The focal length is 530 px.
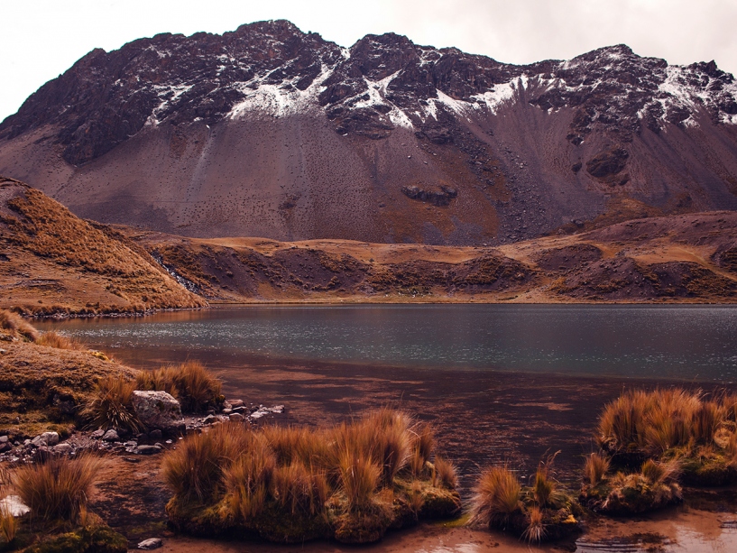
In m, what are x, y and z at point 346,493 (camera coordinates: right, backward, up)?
(-0.33, -8.17, -3.32)

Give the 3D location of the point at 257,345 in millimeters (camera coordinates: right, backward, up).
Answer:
(-7294, -35150, -4586)

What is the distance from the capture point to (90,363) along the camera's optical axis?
1435 centimetres

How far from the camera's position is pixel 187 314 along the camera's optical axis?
6818 cm

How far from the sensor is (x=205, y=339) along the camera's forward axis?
1479 inches

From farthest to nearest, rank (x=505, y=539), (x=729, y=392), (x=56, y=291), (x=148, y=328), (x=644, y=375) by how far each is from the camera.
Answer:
(x=56, y=291) → (x=148, y=328) → (x=644, y=375) → (x=729, y=392) → (x=505, y=539)

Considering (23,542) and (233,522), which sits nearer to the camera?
(23,542)

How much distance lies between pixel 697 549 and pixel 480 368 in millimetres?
18412

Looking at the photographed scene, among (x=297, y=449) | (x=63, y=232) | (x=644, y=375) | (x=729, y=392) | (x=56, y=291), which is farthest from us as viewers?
(x=63, y=232)

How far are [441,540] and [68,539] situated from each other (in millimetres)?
4875

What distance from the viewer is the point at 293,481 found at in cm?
806

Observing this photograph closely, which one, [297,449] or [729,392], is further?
[729,392]

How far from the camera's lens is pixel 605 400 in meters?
17.7

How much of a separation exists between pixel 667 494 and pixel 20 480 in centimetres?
991

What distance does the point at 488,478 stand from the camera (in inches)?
331

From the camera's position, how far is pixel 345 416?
15.0m

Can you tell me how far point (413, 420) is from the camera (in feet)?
46.5

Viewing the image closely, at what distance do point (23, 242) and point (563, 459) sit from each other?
6205cm

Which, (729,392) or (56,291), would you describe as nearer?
(729,392)

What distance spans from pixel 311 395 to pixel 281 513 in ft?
35.3

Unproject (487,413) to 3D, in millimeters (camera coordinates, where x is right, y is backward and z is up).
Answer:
(3512, -15682, -4046)

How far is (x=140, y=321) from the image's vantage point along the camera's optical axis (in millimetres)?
51014

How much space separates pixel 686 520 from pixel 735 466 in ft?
9.43
